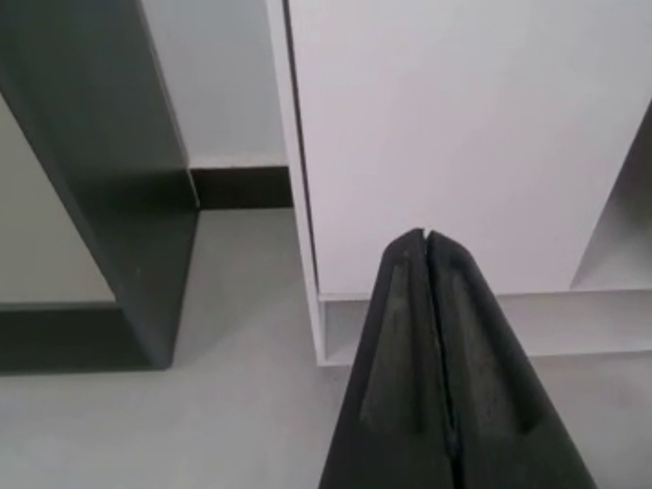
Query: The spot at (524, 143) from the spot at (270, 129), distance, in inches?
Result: Straight line: 14.1 inches.
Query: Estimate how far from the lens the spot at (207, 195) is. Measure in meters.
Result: I'd say 0.733 meters.
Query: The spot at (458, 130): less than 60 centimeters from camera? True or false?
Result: true
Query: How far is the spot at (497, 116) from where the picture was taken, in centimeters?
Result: Around 35.6 centimeters.
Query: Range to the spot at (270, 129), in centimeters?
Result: 67.2 centimeters from the camera.
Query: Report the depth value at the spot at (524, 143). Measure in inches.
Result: 14.6 inches or so.
